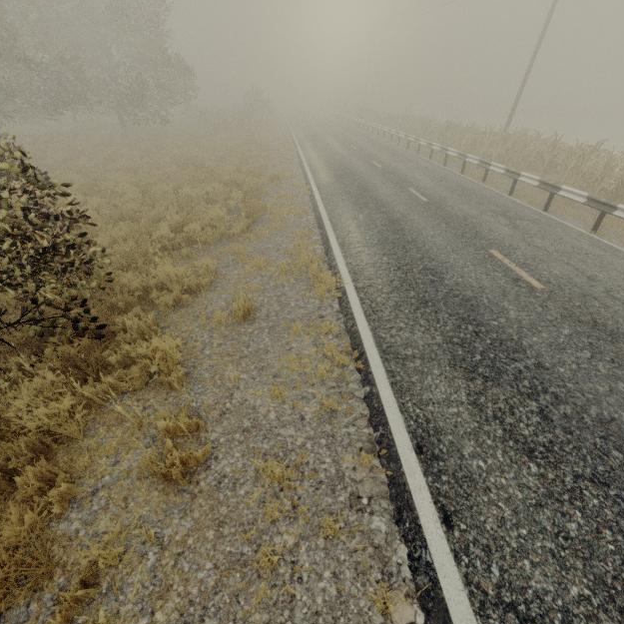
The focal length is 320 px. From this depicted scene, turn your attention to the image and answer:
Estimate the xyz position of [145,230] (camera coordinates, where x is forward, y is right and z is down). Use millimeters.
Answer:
(8380, -4407, -2165)

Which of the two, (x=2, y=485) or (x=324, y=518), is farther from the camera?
(x=2, y=485)

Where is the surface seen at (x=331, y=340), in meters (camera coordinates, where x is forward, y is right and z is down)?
(5.14, 0.32, 0.46)

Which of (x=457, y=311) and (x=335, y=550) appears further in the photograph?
(x=457, y=311)

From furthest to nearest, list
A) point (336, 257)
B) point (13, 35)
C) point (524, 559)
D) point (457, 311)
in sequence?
1. point (13, 35)
2. point (336, 257)
3. point (457, 311)
4. point (524, 559)

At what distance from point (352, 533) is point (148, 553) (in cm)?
180

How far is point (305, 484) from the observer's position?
328 cm

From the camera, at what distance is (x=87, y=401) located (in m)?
4.08

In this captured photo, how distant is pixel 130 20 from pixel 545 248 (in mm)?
26744

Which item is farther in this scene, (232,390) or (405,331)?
(405,331)

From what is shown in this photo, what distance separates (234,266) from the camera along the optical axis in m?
7.29

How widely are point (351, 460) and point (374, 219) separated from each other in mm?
7513

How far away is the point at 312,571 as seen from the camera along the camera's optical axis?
2.69 metres

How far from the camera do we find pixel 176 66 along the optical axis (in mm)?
23023

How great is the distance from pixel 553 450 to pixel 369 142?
2487 centimetres

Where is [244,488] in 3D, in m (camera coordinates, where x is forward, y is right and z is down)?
(3.23, -0.69, 1.78)

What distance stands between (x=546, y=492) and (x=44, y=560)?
4.43 m

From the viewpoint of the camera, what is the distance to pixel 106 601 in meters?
2.51

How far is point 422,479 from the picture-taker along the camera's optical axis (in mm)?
3190

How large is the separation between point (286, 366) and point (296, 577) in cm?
246

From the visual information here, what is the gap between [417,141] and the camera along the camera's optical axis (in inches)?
799

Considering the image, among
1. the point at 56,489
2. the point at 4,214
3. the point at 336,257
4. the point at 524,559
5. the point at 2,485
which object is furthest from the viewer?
the point at 336,257
